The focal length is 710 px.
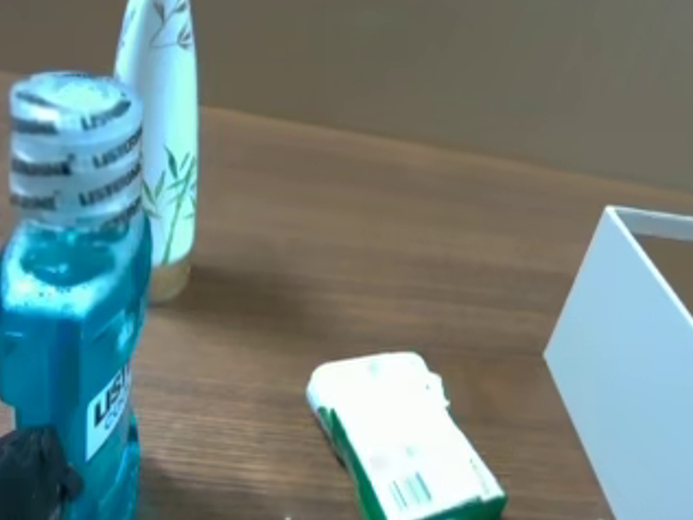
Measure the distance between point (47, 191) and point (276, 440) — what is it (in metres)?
0.182

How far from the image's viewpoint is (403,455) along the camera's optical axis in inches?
11.51

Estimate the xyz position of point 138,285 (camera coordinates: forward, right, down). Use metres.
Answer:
(0.201, -0.056, 0.007)

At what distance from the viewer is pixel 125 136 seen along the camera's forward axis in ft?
0.597

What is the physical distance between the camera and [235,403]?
0.342 m

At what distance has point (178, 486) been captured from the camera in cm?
29.9

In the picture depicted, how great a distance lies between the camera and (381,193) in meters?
0.538

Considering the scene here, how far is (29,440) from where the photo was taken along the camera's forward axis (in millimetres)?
95

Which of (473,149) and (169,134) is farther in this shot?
(473,149)

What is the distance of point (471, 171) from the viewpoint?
1.961 feet

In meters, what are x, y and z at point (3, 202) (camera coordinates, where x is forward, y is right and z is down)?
(0.441, -0.204, -0.035)

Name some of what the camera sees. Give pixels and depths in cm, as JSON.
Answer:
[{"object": "green-and-white soap packet", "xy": [405, 451], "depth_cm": 29.4}, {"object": "blue mouthwash bottle", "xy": [66, 331], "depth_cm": 18.1}, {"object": "upright white tube", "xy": [162, 77], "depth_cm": 32.4}]

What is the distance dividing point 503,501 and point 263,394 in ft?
0.407

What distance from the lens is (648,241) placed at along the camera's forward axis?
365 mm

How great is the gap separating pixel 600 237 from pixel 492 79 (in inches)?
10.63

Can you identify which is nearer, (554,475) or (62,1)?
(554,475)

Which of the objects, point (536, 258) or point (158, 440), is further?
point (536, 258)

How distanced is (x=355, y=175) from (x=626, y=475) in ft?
1.022
